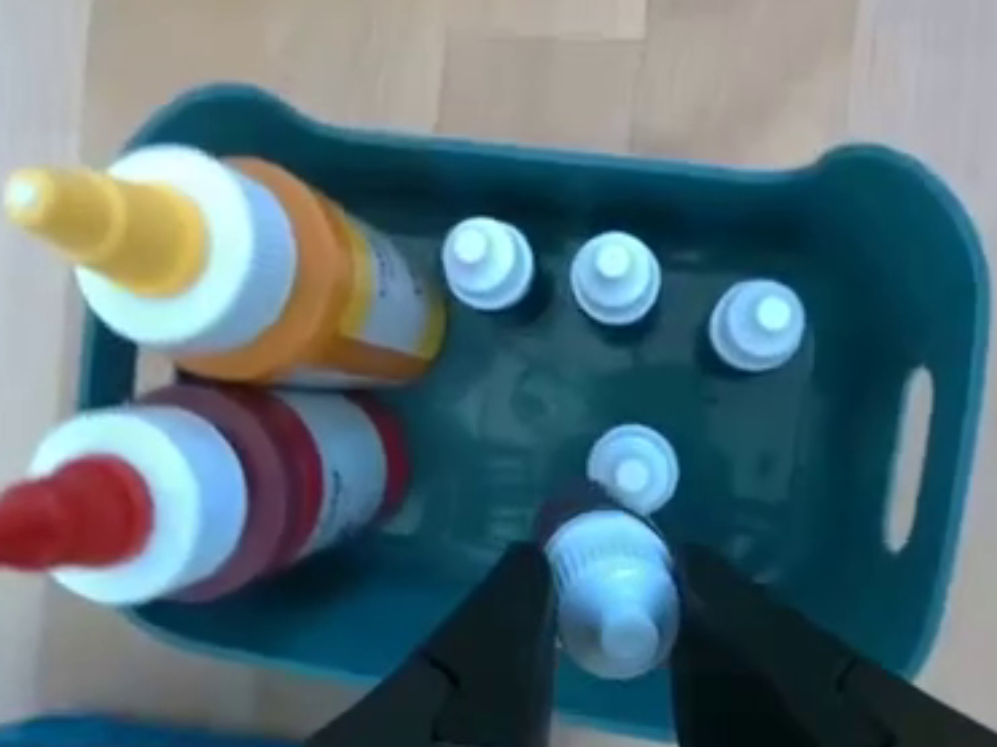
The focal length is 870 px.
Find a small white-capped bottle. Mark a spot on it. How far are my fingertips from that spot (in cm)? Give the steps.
Where the fingertips would meet: pixel (604, 583), depth ≈ 11.0 cm
Small white-capped bottle: pixel (632, 458), depth ≈ 17.2 cm
Forward = object depth − fingertip depth = 17.2 − 11.0 = 6.2 cm
Right of the fingertips ≈ 1.1 cm
Down from the fingertips ≈ -1.4 cm
Distance = √(forward² + right² + down²) = √(6.2² + 1.1² + (-1.4)²) = 6.5 cm
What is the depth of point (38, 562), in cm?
10.4
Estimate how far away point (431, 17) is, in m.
0.21
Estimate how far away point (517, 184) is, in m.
0.18
